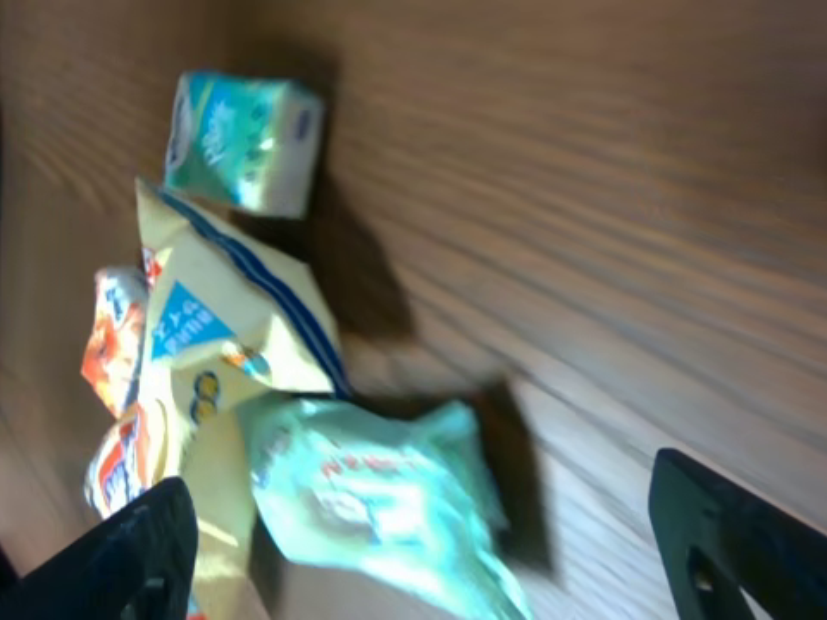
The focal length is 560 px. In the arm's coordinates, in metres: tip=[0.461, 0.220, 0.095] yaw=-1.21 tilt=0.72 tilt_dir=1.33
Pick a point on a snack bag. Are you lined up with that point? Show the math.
Snack bag: at (247, 121)
Where the gripper would land if lowered straight down: (593, 408)
Gap right in the image ≈ -0.125 m
Gap up in the image ≈ 0.100 m
Image right, in the arm's axes = (cos(yaw), sin(yaw)) = (cos(-1.21), sin(-1.21)) = (0.353, -0.936)
Image up, in the arm's axes = (-sin(yaw), cos(yaw)) = (0.936, 0.353)
Move = gap right * image right + gap up * image up = -0.125 * (0.353, -0.936) + 0.100 * (0.936, 0.353) = (0.049, 0.152) m
New position = tip + move = (0.461, 0.220) + (0.049, 0.152) = (0.510, 0.372) m
Distance to move = sqrt(0.049^2 + 0.152^2) = 0.160 m
Lined up (within 0.02 m)? 0.160 >= 0.02, so no
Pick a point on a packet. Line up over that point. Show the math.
Packet: at (373, 488)
Where the gripper would land if lowered straight down: (593, 408)
Gap right in the image ≈ -0.064 m
Gap up in the image ≈ -0.030 m
Image right, in the arm's axes = (cos(yaw), sin(yaw)) = (cos(-1.21), sin(-1.21)) = (0.353, -0.936)
Image up, in the arm's axes = (-sin(yaw), cos(yaw)) = (0.936, 0.353)
Move = gap right * image right + gap up * image up = -0.064 * (0.353, -0.936) + (-0.030) * (0.936, 0.353) = (-0.051, 0.049) m
New position = tip + move = (0.461, 0.220) + (-0.051, 0.049) = (0.410, 0.269) m
Distance to move = sqrt((-0.051)^2 + 0.049^2) = 0.071 m
Lined up already (within 0.02 m)? 0.071 >= 0.02, so no
